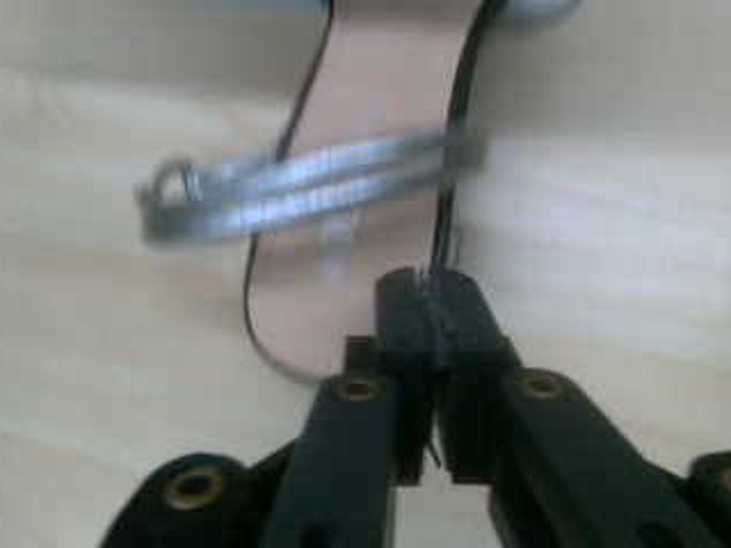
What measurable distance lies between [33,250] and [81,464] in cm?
9.3

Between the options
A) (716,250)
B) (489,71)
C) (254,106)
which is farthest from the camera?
(254,106)

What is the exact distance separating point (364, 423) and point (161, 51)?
21.1 centimetres

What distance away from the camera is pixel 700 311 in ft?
0.511

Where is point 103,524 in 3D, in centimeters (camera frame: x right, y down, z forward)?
(-10.0, 9.6, 19.1)

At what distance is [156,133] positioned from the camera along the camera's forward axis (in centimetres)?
21.0

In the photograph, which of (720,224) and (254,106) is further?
(254,106)

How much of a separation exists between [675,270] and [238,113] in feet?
0.560

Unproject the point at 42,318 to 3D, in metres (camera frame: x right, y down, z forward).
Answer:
(-0.135, 0.019, 0.210)

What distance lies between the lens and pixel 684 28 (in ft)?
0.550

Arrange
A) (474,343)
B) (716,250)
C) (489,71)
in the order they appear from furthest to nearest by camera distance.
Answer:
1. (489,71)
2. (716,250)
3. (474,343)

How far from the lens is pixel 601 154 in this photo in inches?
6.62

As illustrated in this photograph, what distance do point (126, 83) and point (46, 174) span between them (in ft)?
0.175

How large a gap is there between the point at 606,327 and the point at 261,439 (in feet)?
0.416

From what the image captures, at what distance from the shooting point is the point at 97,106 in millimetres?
219

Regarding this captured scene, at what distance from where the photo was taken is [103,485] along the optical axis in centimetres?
19.4

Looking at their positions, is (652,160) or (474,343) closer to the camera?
(474,343)

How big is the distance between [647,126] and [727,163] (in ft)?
0.090

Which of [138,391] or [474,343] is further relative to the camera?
[138,391]

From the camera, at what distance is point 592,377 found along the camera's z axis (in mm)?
161

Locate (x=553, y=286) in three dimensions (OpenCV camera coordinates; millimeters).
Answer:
(64, 4, 167)

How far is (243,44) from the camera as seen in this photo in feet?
0.677

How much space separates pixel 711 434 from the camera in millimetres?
151
